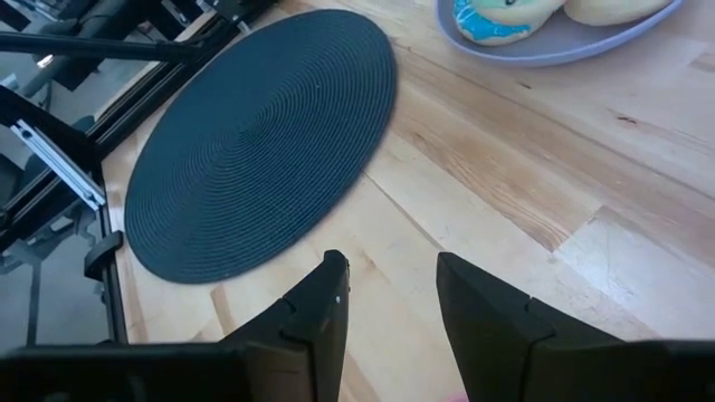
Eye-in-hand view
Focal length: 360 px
1. Which is the more distant of the spot at (267, 88) and the spot at (342, 168)?
the spot at (267, 88)
2. How far off is the spot at (348, 290) from whoever took this picture? Answer in cm.
9.7 cm
3. Distance of the spot at (137, 107) from the lens? Answer in cm.
55.3 cm
4. From where the camera stands, is the spot at (82, 35) or the spot at (579, 164) closer?
the spot at (579, 164)
